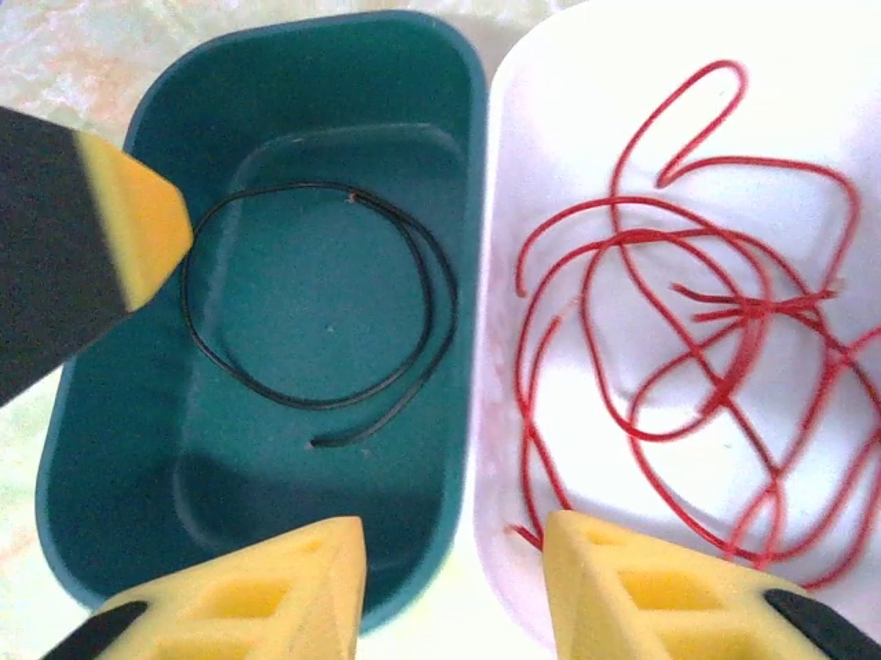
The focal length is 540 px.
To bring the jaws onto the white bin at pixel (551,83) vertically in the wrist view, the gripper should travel 7.3 cm up.
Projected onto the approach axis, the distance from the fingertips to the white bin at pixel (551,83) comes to 18.5 cm.
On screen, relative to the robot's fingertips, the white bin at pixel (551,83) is higher.
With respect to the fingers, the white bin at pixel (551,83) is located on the right.
